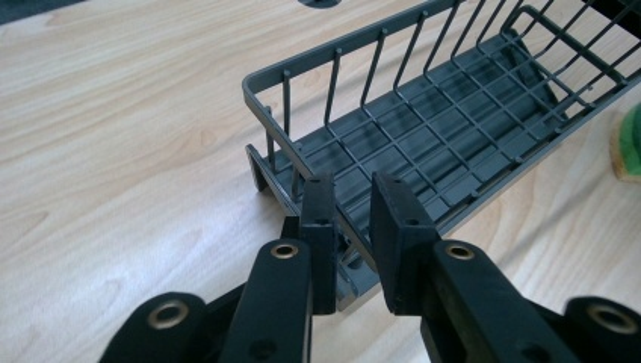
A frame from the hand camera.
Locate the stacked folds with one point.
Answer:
can't see any stacked folds
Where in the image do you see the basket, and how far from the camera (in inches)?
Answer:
(454, 129), 9.5 in
